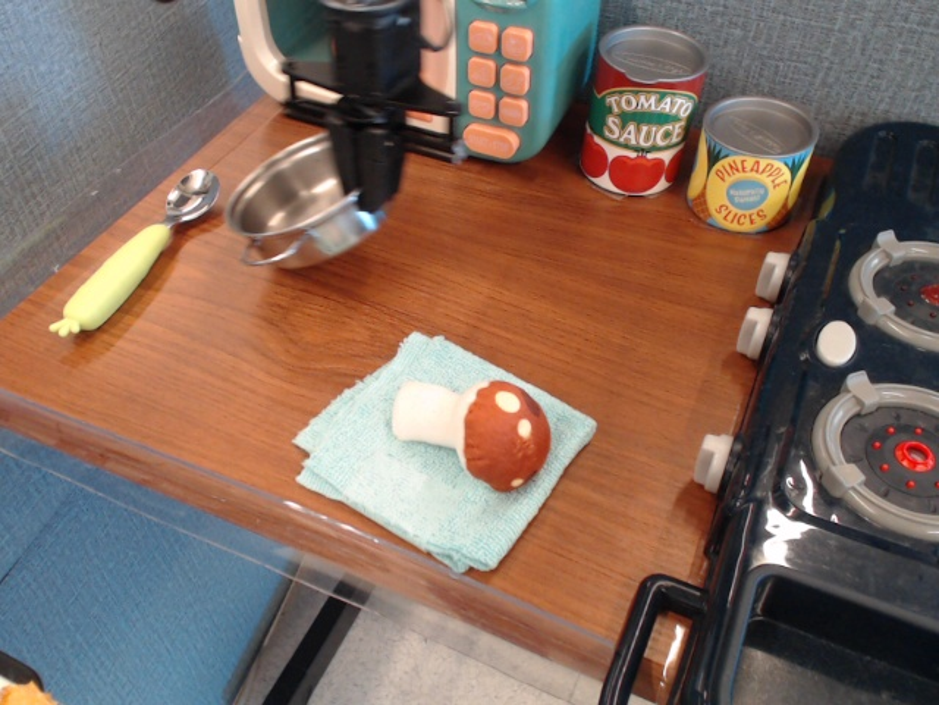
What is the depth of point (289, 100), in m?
0.472
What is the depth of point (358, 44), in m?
0.423
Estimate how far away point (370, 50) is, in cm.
42.2
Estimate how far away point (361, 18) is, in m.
0.406
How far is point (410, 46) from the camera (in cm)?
44.2
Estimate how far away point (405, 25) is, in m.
0.431
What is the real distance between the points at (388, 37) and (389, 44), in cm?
0.4
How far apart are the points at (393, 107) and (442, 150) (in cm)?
3.1
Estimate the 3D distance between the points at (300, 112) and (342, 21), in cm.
6.6
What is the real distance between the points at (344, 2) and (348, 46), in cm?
2.3
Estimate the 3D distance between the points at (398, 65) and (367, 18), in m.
0.035
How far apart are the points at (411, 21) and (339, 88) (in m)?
0.048
